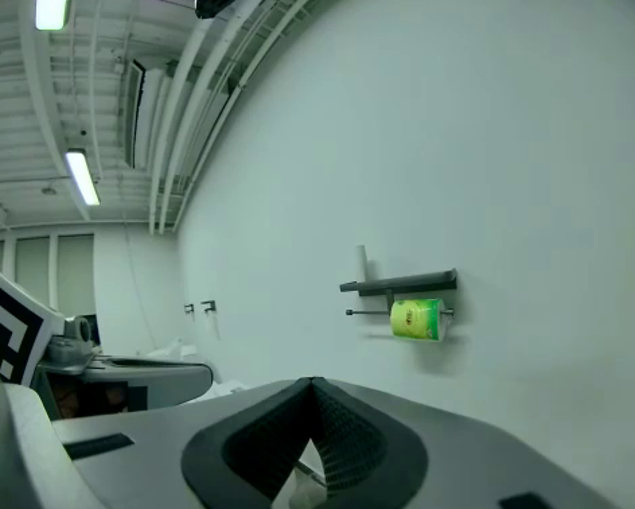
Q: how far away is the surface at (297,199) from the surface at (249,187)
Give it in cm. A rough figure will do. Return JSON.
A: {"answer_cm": 49}
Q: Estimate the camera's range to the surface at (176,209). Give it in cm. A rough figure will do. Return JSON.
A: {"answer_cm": 277}
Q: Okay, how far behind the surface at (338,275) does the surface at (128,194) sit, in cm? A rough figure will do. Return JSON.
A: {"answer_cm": 152}
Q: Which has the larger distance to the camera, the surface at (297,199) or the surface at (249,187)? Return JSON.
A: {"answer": "surface at (249,187)"}
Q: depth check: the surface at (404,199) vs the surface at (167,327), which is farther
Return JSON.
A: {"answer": "surface at (167,327)"}
